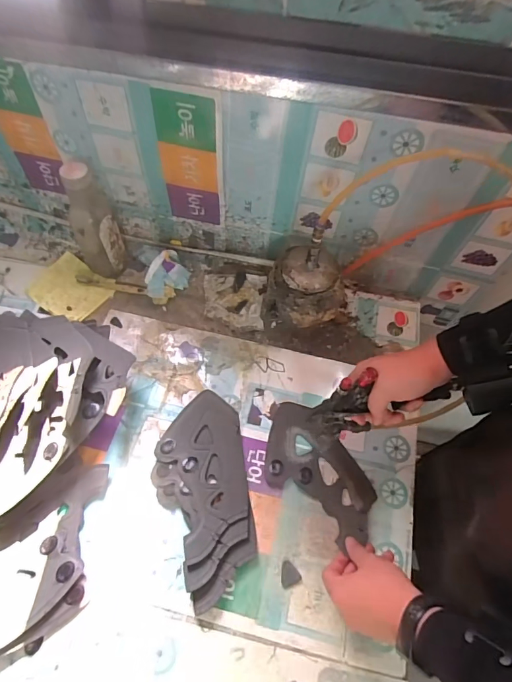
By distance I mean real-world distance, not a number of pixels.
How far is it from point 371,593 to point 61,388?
0.467 meters

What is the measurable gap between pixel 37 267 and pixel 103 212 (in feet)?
0.671

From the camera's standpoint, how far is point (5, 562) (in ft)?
1.695

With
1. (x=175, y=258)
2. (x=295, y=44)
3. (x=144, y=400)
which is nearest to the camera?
(x=295, y=44)

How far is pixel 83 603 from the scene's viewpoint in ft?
1.625

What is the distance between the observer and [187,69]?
0.488 metres

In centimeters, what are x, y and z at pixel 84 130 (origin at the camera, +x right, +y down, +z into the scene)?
(-25.5, -31.3, 59.6)

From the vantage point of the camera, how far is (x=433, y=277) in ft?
2.273

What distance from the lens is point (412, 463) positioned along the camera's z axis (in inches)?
23.16

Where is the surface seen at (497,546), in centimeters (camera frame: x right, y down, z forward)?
(22.5, 19.2, 37.4)

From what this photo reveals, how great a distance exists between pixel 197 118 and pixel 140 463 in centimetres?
48.2

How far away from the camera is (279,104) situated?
0.499m

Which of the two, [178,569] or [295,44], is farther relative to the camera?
[178,569]

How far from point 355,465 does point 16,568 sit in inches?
18.42

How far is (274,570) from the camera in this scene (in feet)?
1.703

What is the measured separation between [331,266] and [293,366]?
0.564ft

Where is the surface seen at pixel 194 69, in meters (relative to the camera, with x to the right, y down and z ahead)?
(-0.074, -0.329, 0.486)

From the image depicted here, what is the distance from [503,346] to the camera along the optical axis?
40.2 centimetres

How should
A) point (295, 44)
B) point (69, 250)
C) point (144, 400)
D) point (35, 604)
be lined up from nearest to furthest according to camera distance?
point (295, 44) → point (35, 604) → point (144, 400) → point (69, 250)

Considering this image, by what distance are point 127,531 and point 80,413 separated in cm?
17.1

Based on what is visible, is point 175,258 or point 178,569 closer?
point 178,569

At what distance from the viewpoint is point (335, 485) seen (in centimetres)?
56.9

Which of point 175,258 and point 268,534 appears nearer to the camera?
point 268,534
